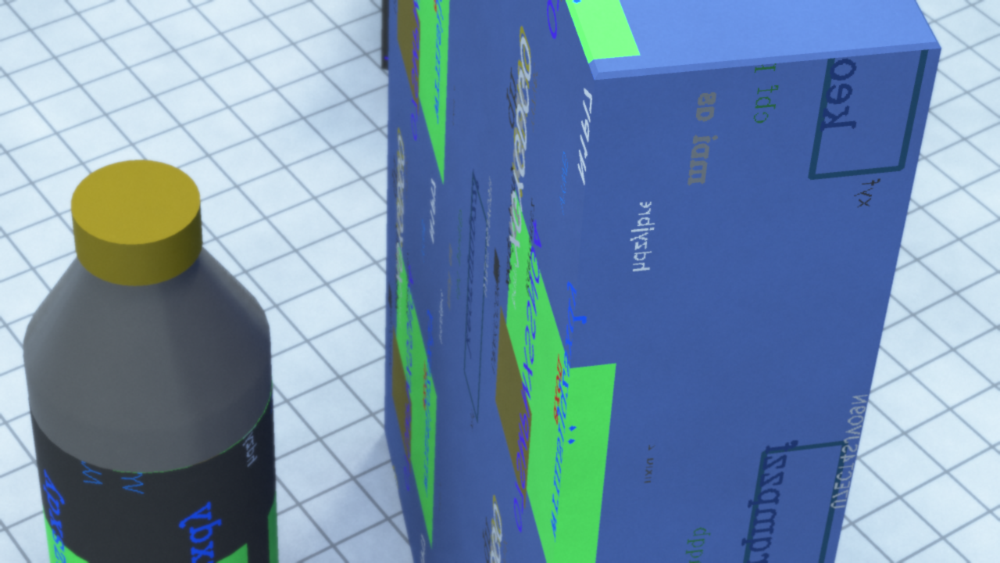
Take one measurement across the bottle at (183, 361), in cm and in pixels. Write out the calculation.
Physical size ≈ 5.9 cm
Edges: (24, 367), (271, 358)
Size in the image = √((271 − 24)² + (367 − 358)²) = 247 px
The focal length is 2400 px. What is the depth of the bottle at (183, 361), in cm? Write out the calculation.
Depth = focal length × physical size ÷ size in the image = 2400 × 5.9 ÷ 247 = 57.3 cm
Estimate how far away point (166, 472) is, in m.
0.579
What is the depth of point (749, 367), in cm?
43.4
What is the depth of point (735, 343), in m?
0.429
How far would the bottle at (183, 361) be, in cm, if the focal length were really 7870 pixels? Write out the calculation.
Depth = focal length × physical size ÷ size in the image = 7870 × 5.9 ÷ 247 = 188.0 cm
